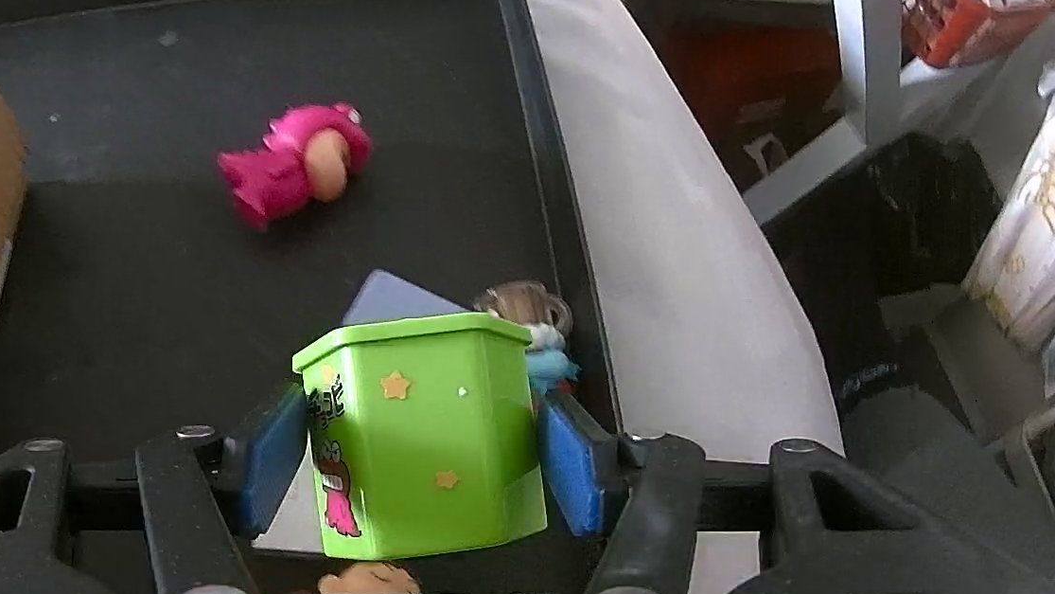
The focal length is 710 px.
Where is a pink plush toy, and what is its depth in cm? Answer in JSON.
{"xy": [307, 155], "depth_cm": 25.3}
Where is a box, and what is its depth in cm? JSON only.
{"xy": [422, 424], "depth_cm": 11.3}
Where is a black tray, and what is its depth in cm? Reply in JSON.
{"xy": [149, 314], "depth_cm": 24.5}
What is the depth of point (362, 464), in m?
0.11
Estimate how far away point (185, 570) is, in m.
0.06
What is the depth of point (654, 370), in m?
0.24
